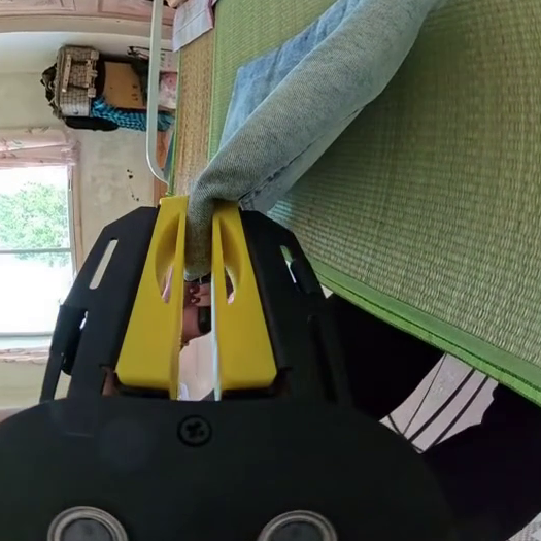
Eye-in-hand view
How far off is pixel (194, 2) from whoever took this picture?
~518 mm
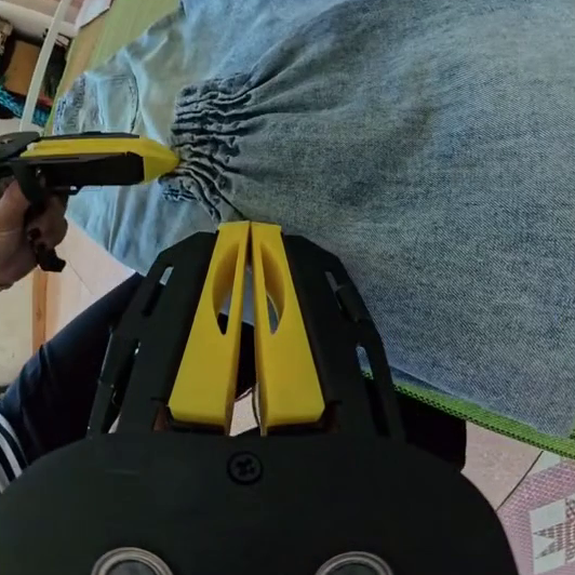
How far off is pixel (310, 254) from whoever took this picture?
~103 mm
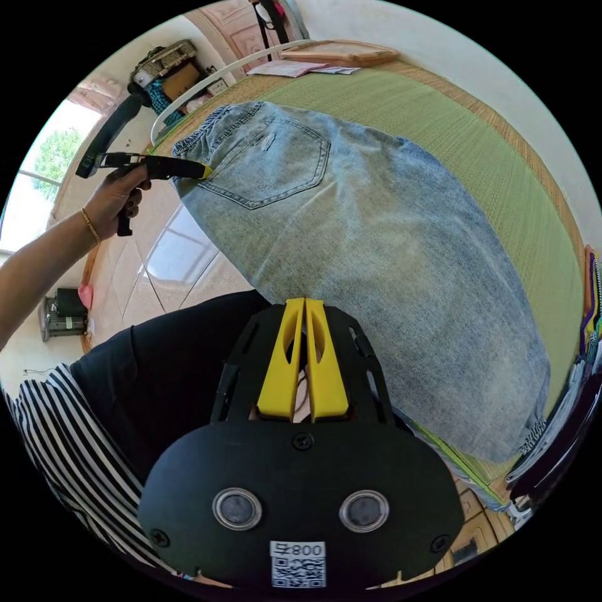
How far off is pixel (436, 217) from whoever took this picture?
~166 mm
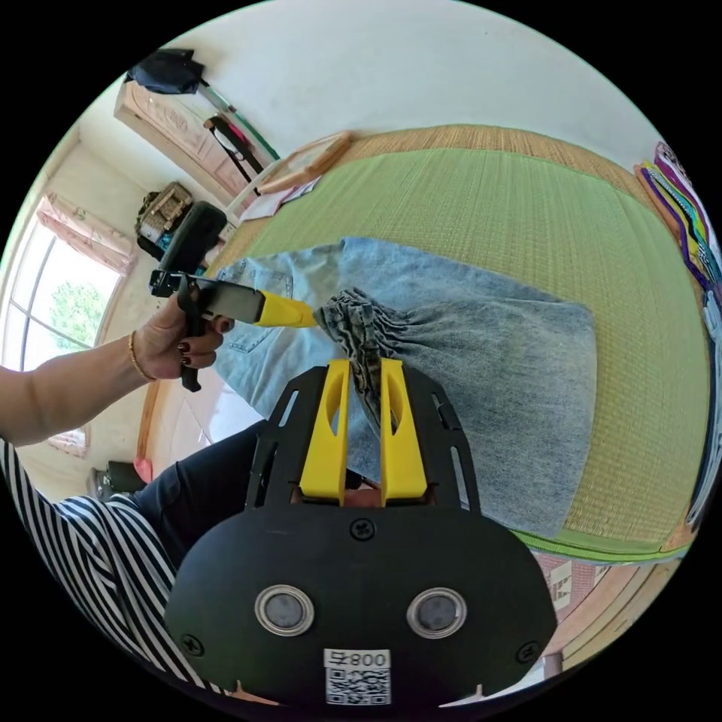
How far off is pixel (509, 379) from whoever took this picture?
~171 mm
